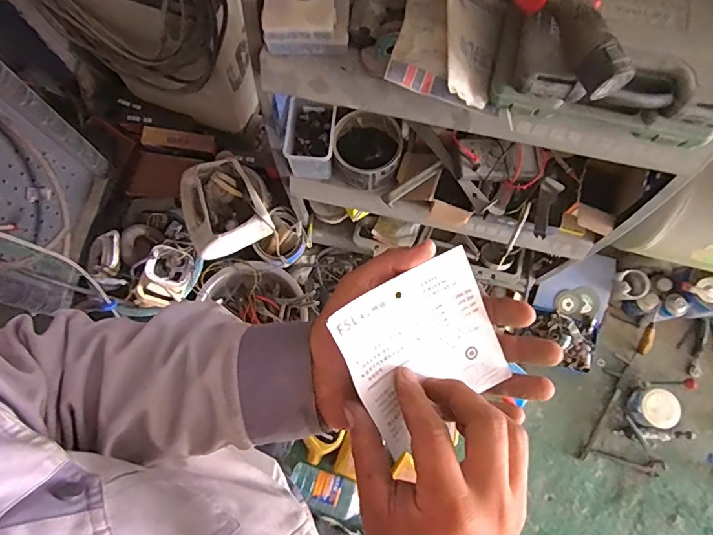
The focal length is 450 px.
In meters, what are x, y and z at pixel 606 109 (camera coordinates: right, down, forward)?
(0.357, -0.226, 0.645)

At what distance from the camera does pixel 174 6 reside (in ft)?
3.123

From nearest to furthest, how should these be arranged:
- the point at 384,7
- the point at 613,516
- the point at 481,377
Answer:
the point at 481,377
the point at 384,7
the point at 613,516

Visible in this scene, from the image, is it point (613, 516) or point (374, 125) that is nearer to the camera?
point (374, 125)

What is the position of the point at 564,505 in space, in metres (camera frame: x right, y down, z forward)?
(0.608, 0.695, 1.323)

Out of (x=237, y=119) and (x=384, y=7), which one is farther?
(x=237, y=119)

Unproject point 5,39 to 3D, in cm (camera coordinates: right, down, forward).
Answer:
(-103.7, -67.4, 134.1)

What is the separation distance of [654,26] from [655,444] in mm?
1222

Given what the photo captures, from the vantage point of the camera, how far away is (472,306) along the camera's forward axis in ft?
1.032

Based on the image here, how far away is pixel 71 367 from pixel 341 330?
19.3 centimetres

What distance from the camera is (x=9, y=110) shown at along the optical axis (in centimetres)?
100.9

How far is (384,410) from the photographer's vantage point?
0.293m

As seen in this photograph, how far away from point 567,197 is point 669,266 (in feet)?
2.067

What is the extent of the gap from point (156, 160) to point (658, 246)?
1.489 meters

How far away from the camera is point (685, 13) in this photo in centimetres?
60.2

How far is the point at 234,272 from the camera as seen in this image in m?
1.383

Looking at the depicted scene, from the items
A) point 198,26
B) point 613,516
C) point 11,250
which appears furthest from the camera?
point 613,516

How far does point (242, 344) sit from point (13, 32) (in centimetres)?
155.3

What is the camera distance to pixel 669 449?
1353 mm

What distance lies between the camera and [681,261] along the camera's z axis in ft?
3.870

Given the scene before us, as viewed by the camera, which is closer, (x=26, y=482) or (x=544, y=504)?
(x=26, y=482)

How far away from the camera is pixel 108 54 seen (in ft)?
3.751

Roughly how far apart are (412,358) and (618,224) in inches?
31.79
